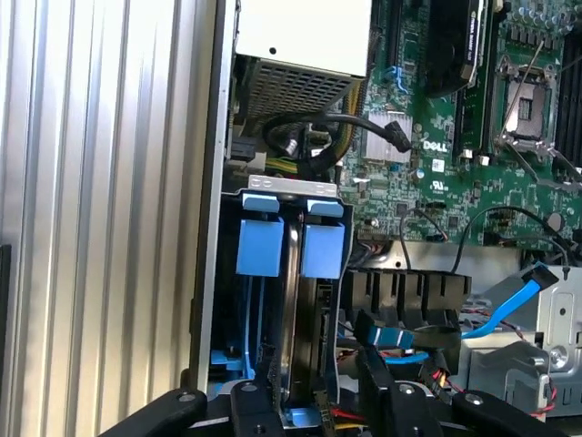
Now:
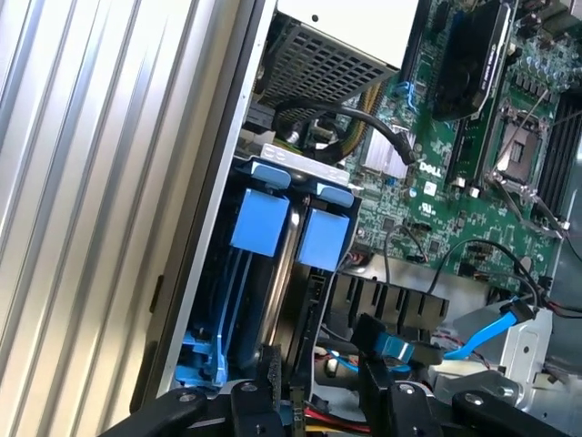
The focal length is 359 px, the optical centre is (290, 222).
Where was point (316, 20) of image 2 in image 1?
[274, 52]
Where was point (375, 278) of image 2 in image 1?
[398, 264]
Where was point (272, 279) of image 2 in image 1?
[283, 294]
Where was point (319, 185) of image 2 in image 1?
[309, 202]
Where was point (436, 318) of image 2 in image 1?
[460, 296]
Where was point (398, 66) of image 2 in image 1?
[363, 73]
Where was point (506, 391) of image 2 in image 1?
[537, 360]
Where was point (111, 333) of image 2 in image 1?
[160, 358]
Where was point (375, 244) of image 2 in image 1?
[391, 231]
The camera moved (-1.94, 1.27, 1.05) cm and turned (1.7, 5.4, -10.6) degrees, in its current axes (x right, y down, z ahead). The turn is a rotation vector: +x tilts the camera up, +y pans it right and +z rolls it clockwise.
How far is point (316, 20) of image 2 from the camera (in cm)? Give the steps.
In image 1: (274, 52)
Lens distortion: small
Without the rotation = (274, 52) rotated by (-1.7, -5.4, 10.6) degrees = (271, 61)
Disparity in x = 271 - 316 = -45 px
Pixels from centre = 271 - 290 = -19 px
Depth = (focal length * move right - pixels from centre * move ahead) / disparity = (359 * (-1.94) - (-19) * 1.05) / (-45) = (-696.46 - (-19.95)) / (-45) = -676.51 / (-45) = 15.0 cm
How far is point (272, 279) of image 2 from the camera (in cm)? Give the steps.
In image 1: (283, 294)
Lens distortion: small
Without the rotation = (283, 294) rotated by (-1.7, -5.4, 10.6) degrees = (235, 300)
Disparity in x = 235 - 272 = -37 px
Pixels from centre = 235 - 290 = -55 px
Depth = (focal length * move right - pixels from centre * move ahead) / disparity = (359 * (-1.94) - (-55) * 1.05) / (-37) = (-696.46 - (-57.75)) / (-37) = -638.71 / (-37) = 17.3 cm
